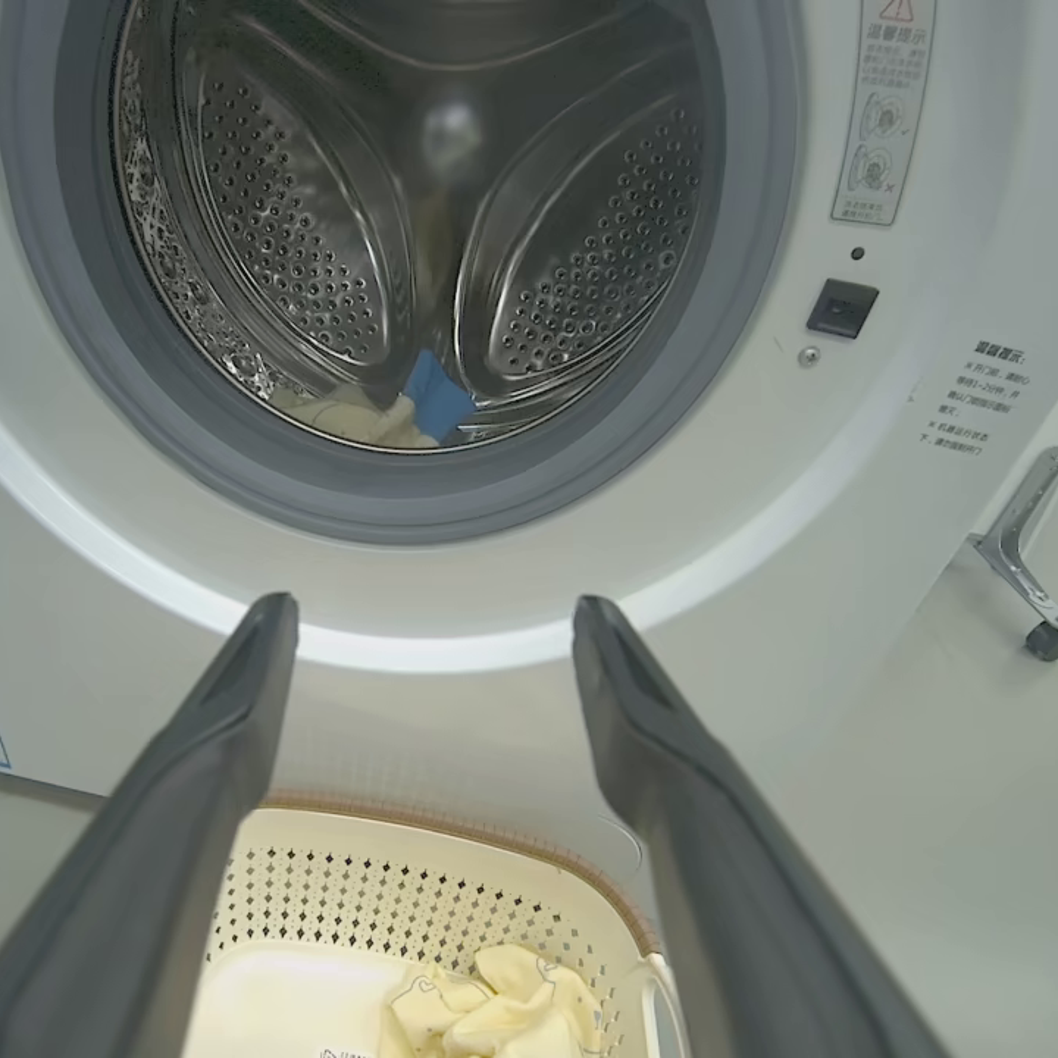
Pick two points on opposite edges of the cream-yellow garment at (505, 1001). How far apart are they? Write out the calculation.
Physical size ≈ 12.7 cm
Edge pixels: (390, 1001), (595, 1001)
Size in pixels = 595 - 390 = 205 px
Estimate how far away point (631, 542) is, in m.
0.368
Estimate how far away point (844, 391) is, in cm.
30.9
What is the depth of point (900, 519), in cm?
32.6
